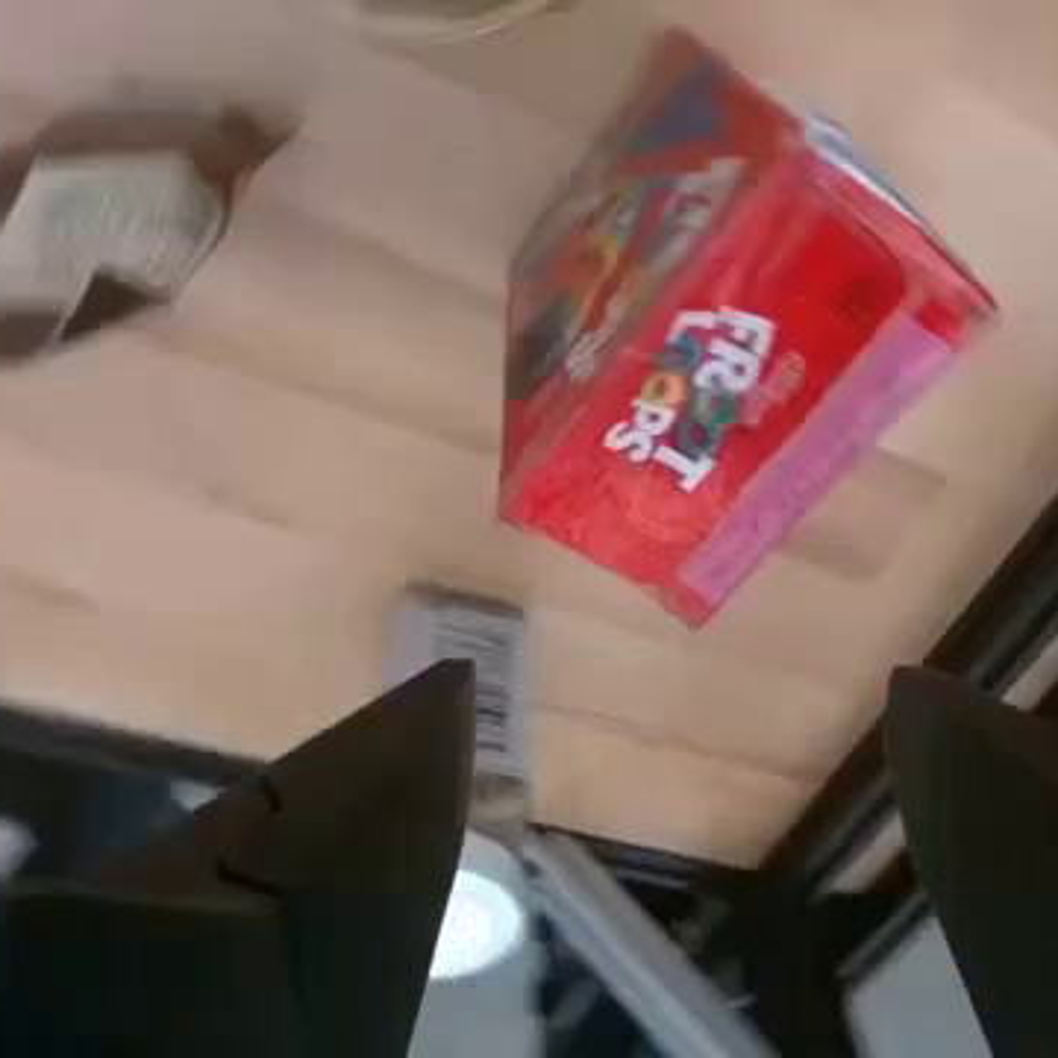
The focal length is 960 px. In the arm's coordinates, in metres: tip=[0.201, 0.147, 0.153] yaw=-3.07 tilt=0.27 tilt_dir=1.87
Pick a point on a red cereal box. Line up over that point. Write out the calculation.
Red cereal box: pixel (724, 324)
Spot straight below the gripper: (662, 480)
Offset right in the image ≈ 0.008 m
Offset up in the image ≈ 0.025 m
Image right, in the arm's axes = (cos(yaw), sin(yaw)) = (cos(-3.07), sin(-3.07)) = (-0.997, -0.072)
Image up, in the arm's axes = (-sin(yaw), cos(yaw)) = (0.072, -0.997)
Move = offset right × image right + offset up × image up = 0.008 × (-0.997, -0.072) + 0.025 × (0.072, -0.997) = (-0.006, -0.026) m
Goal = tip + move = (0.201, 0.147) + (-0.006, -0.026) = (0.195, 0.121) m
Distance to move = √((-0.006)² + (-0.026)²) = 0.027 m
Lined up before moving (within 0.02 m)? 0.027 ≥ 0.02, so no
